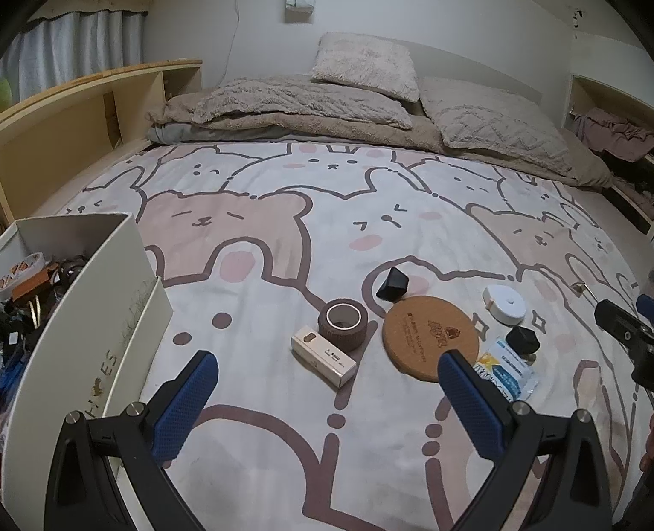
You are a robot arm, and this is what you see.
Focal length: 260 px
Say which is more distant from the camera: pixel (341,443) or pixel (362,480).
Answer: That would be pixel (341,443).
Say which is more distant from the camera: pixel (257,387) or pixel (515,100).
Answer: That would be pixel (515,100).
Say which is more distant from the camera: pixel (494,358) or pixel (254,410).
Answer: That would be pixel (494,358).
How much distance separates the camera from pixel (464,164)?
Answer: Pixel (464,164) sits about 0.631 m away.
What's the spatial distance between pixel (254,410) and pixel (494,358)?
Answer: ~0.215 m
